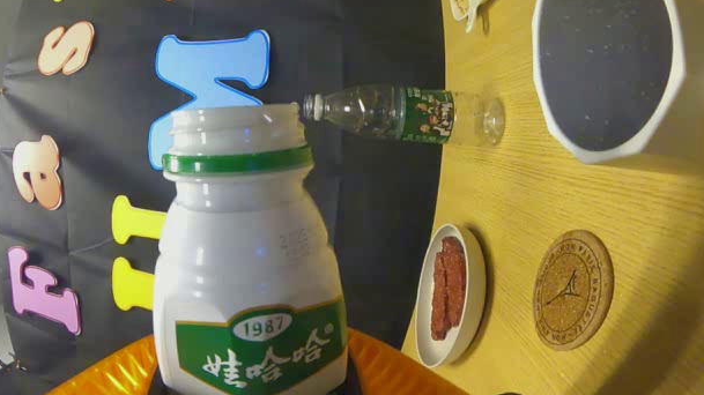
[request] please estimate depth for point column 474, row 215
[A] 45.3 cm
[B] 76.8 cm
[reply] A
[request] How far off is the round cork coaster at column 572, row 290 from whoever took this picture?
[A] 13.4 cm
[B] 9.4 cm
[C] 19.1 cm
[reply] C
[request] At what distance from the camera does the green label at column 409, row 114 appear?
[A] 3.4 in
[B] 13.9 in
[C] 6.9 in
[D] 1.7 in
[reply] B
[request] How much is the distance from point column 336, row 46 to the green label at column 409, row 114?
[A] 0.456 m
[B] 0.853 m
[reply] A
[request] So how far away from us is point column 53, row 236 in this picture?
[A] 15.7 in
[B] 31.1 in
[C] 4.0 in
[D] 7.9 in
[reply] B
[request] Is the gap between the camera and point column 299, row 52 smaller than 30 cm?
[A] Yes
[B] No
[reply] B
